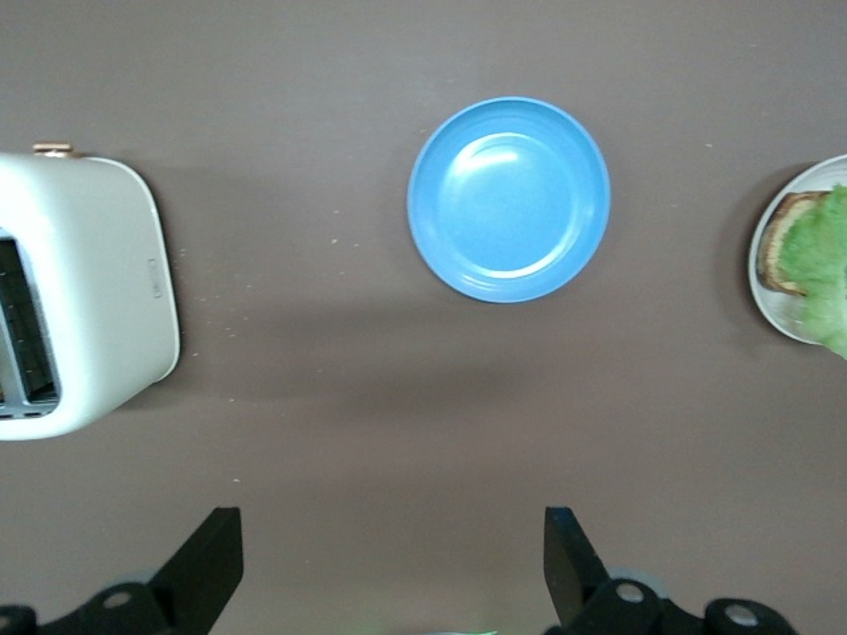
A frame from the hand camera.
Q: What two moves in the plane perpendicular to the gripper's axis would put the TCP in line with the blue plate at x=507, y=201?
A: Right by 0.091 meters, up by 0.154 meters.
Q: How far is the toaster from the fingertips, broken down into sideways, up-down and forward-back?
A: Left by 0.254 meters, up by 0.036 meters, forward by 0.236 meters.
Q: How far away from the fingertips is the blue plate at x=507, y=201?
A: About 0.413 meters.
